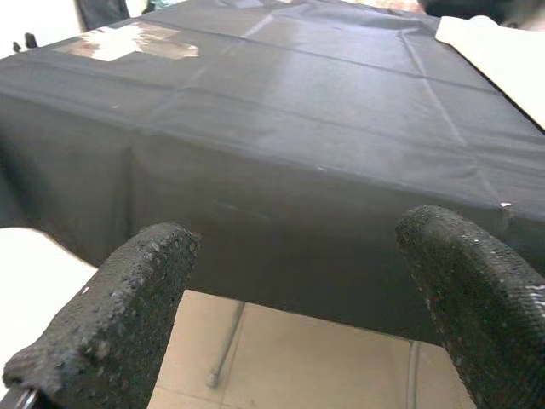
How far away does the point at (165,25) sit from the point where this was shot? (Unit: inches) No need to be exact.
About 19 in.
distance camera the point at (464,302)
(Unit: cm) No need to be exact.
I'd say 7 cm.
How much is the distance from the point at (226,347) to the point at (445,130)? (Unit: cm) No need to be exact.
Close to 73 cm.
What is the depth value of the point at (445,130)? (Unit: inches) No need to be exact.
It's roughly 14 in from the lens.
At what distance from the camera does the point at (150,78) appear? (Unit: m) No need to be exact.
Roughly 0.33 m from the viewpoint.
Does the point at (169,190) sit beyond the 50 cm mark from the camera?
no
